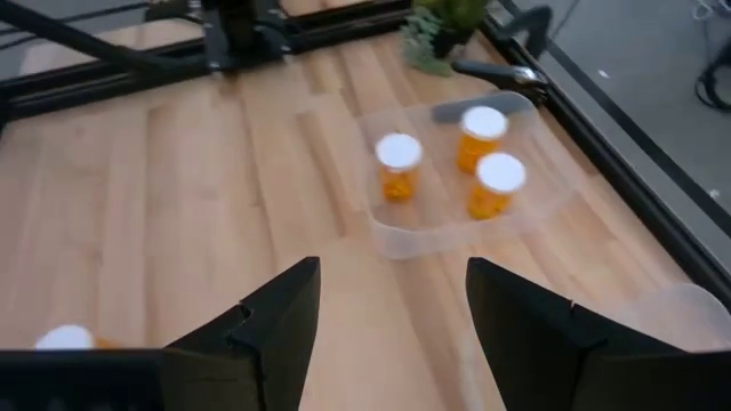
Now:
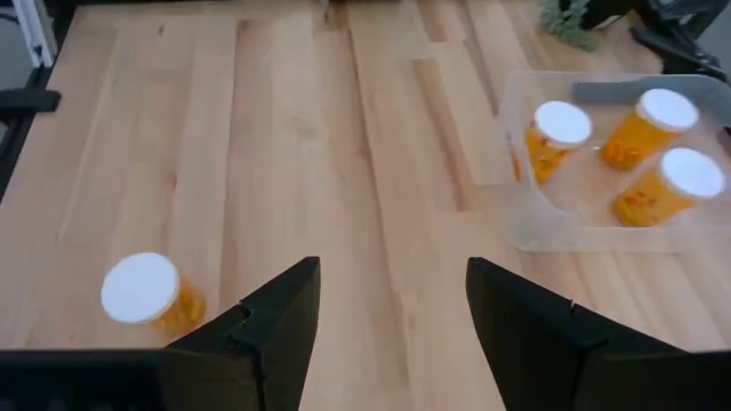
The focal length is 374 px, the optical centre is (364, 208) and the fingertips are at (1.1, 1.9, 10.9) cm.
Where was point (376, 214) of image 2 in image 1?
[271, 255]
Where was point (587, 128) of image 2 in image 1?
[419, 152]
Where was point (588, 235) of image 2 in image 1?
[447, 235]
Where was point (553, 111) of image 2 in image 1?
[390, 143]
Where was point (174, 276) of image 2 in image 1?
[89, 340]
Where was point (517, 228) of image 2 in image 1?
[384, 244]
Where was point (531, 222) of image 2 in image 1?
[387, 236]
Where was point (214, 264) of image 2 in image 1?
[138, 324]
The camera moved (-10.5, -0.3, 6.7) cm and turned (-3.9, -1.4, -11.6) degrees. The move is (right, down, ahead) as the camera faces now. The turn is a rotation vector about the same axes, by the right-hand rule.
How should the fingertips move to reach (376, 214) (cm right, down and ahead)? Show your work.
Match in image 1: (271, 255)
Lens distortion: small
Corrected for the turn = (271, 255) rotated by (3.9, 1.4, 11.6) degrees = (276, 211)
Shift in x = 276 - 376 = -100 px
Pixels from centre = 276 - 364 = -88 px
Depth = (focal length * move right - pixels from centre * move ahead) / shift = (374 * (-10.5) - (-88) * 6.7) / (-100) = (-3927 - (-589.6)) / (-100) = -3337.4 / (-100) = 33.4 cm
Right of the camera = (x - centre x) * depth / focal length = (376 - 364) * 33.4 / 374 = 1.1 cm
Down from the camera = (y - centre y) * depth / focal length = (214 - 208) * 33.4 / 374 = 0.5 cm
From the fingertips = (right, down, depth) - fingertips = (1.1, 0.5, 33.4) - (1.1, 1.9, 10.9) = (0.0, -1.4, 22.5) cm
Between the fingers? no
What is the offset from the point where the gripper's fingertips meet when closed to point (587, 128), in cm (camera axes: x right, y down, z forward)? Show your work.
Match in image 1: (419, 152)
Lens distortion: small
Corrected for the turn = (419, 152) rotated by (3.9, 1.4, 11.6) degrees = (442, 139)
Shift in x = 442 - 587 = -145 px
Pixels from centre = 442 - 364 = 78 px
Depth = (focal length * move right - pixels from centre * move ahead) / shift = (374 * (-10.5) - 78 * 6.7) / (-145) = (-3927 - 522.6) / (-145) = -4449.6 / (-145) = 30.7 cm
Right of the camera ~ 18.5 cm
Down from the camera ~ -6.7 cm
From the fingertips = (right, down, depth) - fingertips = (18.5, -6.7, 30.7) - (1.1, 1.9, 10.9) = (17.4, -8.6, 19.8) cm
Between the fingers? no
